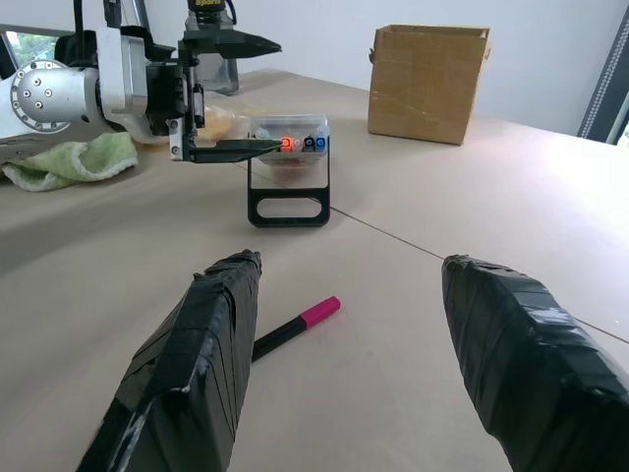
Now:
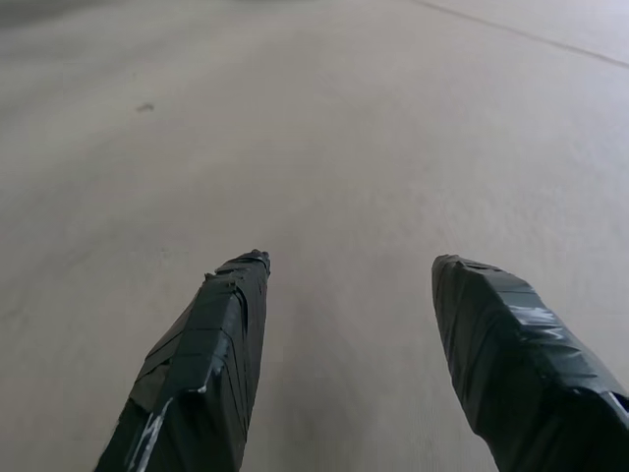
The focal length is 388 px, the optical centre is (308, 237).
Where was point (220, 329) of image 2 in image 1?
on the gripper
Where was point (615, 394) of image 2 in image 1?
on the gripper
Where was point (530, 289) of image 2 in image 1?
on the gripper
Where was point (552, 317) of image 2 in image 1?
on the gripper
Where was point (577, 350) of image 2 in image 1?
on the gripper
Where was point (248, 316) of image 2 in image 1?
on the gripper
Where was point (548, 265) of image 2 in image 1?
out of view
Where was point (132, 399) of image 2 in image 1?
on the gripper
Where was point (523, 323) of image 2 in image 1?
on the gripper
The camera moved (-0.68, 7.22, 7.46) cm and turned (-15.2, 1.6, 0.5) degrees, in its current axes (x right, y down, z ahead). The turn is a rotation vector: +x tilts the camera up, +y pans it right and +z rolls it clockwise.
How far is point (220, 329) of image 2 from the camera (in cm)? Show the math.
Same point in image 1: it moves with the camera, so can't triangulate
Estimated depth: about 6.5 cm
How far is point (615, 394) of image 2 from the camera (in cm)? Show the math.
Same point in image 1: it moves with the camera, so can't triangulate
Estimated depth: about 5.5 cm
